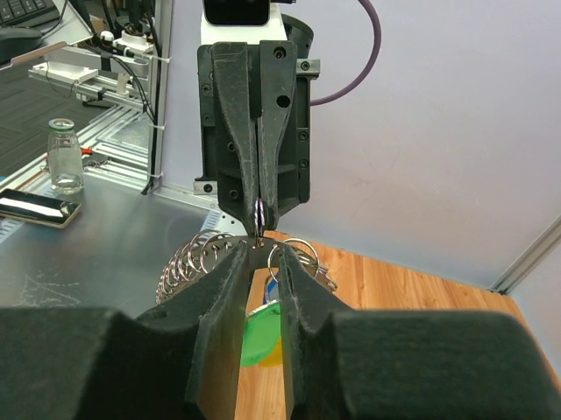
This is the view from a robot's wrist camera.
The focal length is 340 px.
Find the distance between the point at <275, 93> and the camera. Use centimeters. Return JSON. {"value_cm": 19.1}
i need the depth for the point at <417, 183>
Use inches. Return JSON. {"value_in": 32.8}
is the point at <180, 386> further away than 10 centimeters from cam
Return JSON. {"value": false}
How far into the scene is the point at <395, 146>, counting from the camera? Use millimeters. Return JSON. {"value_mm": 788}
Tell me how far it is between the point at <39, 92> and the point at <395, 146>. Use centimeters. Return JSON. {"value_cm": 302.5}
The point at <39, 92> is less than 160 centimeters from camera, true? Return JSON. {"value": false}
